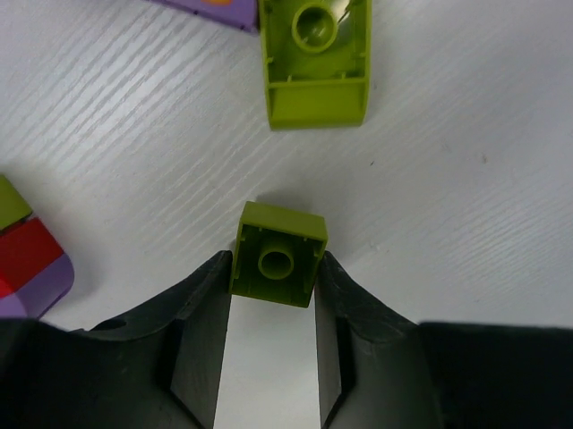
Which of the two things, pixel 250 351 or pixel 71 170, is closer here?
pixel 71 170

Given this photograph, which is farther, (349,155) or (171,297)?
(349,155)

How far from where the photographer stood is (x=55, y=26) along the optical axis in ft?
0.39

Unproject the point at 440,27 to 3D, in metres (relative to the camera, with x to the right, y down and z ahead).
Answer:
(0.053, -0.064, 0.115)

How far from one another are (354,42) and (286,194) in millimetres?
60

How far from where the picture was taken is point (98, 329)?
0.07m

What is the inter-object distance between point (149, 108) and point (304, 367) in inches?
5.49

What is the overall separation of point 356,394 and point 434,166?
3.89 inches

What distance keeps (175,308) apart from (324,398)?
48mm

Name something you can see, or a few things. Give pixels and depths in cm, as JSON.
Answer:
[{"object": "small lime brick", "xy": [277, 240], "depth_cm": 13.6}]

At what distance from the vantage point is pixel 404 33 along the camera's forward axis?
116mm

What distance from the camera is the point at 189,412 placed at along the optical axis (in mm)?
81

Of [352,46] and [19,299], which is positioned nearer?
[352,46]

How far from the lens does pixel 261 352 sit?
0.17m

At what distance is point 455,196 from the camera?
0.14 meters

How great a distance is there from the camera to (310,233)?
0.12 meters

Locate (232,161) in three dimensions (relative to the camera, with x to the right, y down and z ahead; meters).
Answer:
(-0.019, -0.023, 0.135)

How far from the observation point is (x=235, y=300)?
16.1cm
